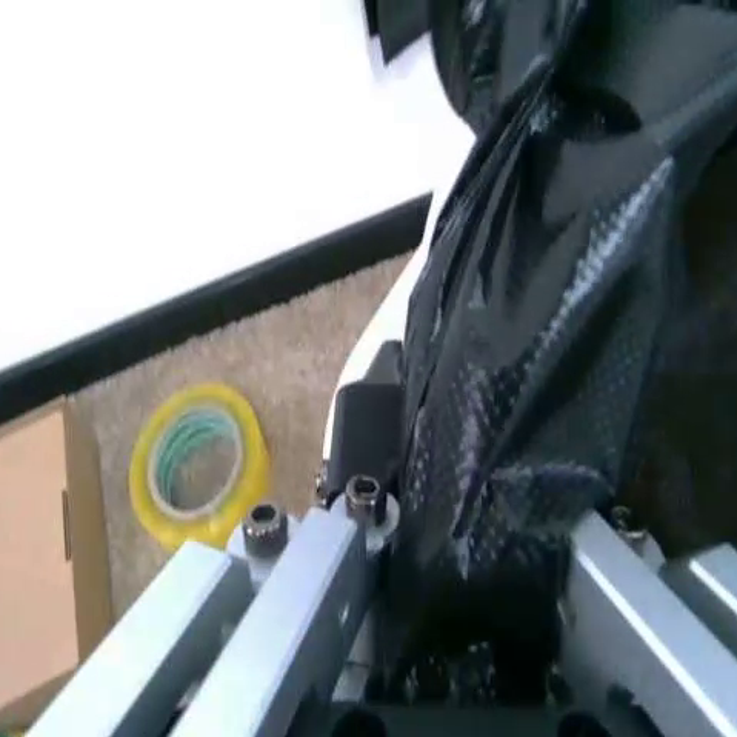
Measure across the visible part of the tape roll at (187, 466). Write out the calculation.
Physical size ≈ 12.6 cm
Opposite edges: (130, 470), (268, 461)
Size in the image = sqrt((268 - 130)^2 + (470 - 461)^2) = 138 px
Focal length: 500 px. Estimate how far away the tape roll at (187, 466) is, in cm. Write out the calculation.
Distance = focal length * physical size / size in the image = 500 * 12.6 / 138 = 45.7 cm
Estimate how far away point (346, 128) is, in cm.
47.8
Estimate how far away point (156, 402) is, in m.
0.532
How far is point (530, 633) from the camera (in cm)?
8.5
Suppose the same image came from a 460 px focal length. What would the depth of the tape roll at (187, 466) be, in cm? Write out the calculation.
Distance = focal length * physical size / size in the image = 460 * 12.6 / 138 = 42.0 cm
